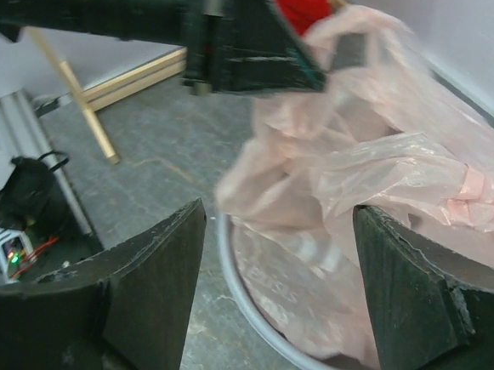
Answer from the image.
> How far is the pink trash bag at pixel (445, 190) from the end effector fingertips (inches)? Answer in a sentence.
The pink trash bag sits 4.8 in from the gripper's fingertips.
